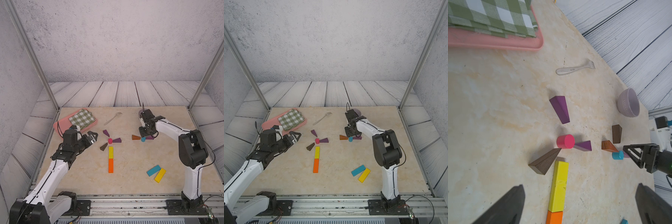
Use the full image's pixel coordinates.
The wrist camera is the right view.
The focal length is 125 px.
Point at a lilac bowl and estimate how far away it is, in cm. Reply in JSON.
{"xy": [628, 102], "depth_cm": 47.2}
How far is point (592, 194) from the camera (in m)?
0.340
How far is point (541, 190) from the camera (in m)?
0.245
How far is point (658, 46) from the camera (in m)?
0.503
